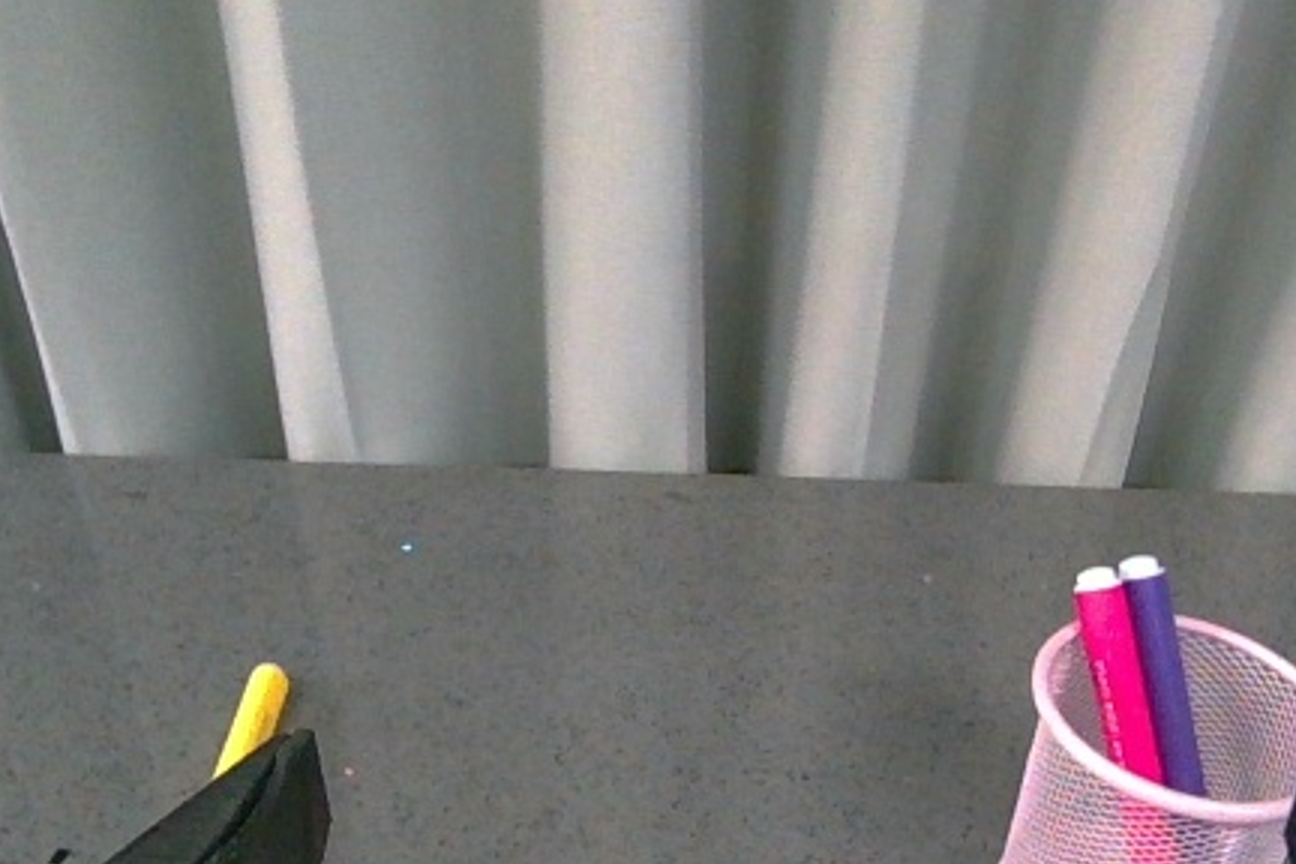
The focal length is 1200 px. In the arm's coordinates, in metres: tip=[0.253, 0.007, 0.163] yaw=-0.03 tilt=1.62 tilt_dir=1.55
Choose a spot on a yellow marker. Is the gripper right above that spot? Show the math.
Yellow marker: at (262, 700)
Where the gripper would land: below the picture
Gap right in the picture ~ -0.168 m
Gap up in the picture ~ 0.301 m
Picture right, in the arm's axes = (cos(yaw), sin(yaw)) = (cos(-0.03), sin(-0.03)) = (1.000, -0.030)
Picture up, in the arm's axes = (-sin(yaw), cos(yaw)) = (0.030, 1.000)
Move = gap right * picture right + gap up * picture up = -0.168 * (1.000, -0.030) + 0.301 * (0.030, 1.000) = (-0.159, 0.306) m
Target = tip + move = (0.253, 0.007) + (-0.159, 0.306) = (0.094, 0.313) m
Distance to move = sqrt((-0.159)**2 + 0.306**2) = 0.345 m
Lined up (within 0.02 m)? 0.345 >= 0.02, so no
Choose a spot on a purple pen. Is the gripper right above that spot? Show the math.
Purple pen: at (1150, 601)
Where the gripper would land: below the picture
Gap right in the picture ~ 0.126 m
Gap up in the picture ~ 0.211 m
Picture right, in the arm's axes = (cos(yaw), sin(yaw)) = (cos(-0.03), sin(-0.03)) = (1.000, -0.030)
Picture up, in the arm's axes = (-sin(yaw), cos(yaw)) = (0.030, 1.000)
Move = gap right * picture right + gap up * picture up = 0.126 * (1.000, -0.030) + 0.211 * (0.030, 1.000) = (0.132, 0.207) m
Target = tip + move = (0.253, 0.007) + (0.132, 0.207) = (0.385, 0.214) m
Distance to move = sqrt(0.132**2 + 0.207**2) = 0.246 m
Lined up (within 0.02 m)? 0.246 >= 0.02, so no
